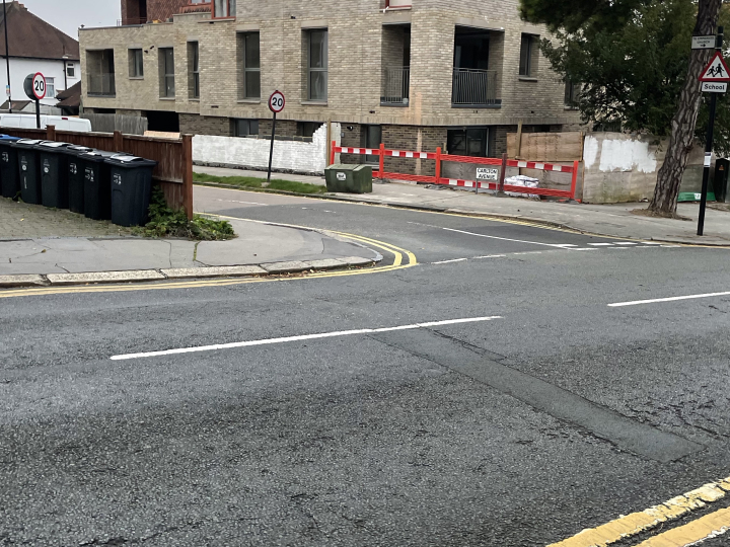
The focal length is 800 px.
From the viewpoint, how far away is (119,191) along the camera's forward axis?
13.8 metres

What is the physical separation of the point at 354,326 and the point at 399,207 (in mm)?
13904

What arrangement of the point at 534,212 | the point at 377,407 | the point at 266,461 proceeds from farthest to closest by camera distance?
the point at 534,212
the point at 377,407
the point at 266,461

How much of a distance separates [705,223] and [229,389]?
1766cm

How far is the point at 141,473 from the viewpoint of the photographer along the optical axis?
4710 mm

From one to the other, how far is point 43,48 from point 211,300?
69732 millimetres

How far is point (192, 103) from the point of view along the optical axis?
1460 inches

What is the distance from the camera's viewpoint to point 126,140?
1473 centimetres

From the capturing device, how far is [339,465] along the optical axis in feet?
16.2

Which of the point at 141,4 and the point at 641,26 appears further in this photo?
the point at 141,4

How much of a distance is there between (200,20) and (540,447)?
33713 millimetres

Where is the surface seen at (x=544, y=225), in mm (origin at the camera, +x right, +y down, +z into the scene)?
(4321, -1156, 19197)

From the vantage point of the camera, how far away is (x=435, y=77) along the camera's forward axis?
93.2ft

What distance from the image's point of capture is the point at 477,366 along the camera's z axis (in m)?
7.04

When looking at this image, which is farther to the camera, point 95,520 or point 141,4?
point 141,4

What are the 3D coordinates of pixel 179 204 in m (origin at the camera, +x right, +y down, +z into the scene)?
(-3.22, -1.21, 13.96)

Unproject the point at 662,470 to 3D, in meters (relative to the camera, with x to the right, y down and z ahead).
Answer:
(1.89, 1.25, 5.07)

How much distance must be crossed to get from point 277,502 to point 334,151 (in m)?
25.1

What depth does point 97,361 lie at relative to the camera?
22.2 feet

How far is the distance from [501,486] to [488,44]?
29656 millimetres

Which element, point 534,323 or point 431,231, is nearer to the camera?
point 534,323

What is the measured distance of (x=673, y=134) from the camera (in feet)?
68.3

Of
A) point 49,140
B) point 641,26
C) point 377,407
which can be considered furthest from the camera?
point 641,26
